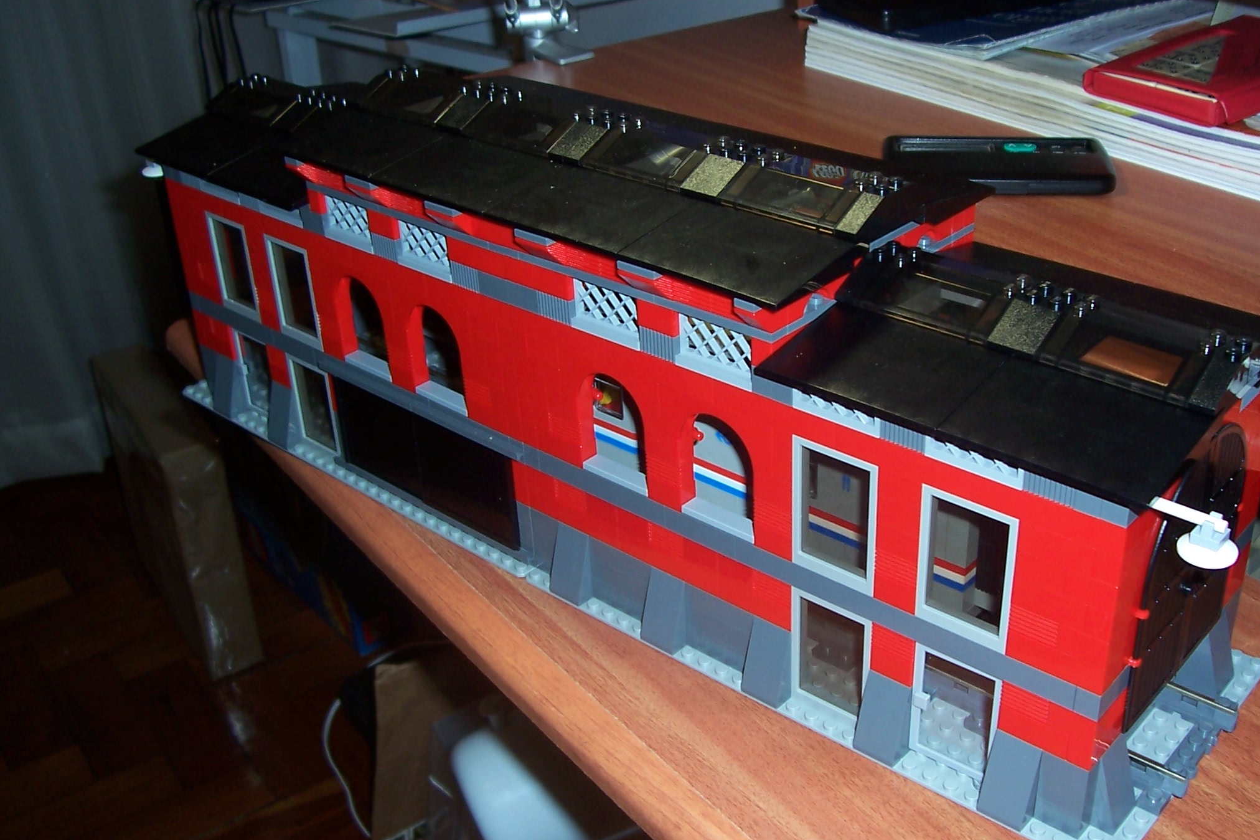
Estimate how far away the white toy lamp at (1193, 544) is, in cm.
37.3
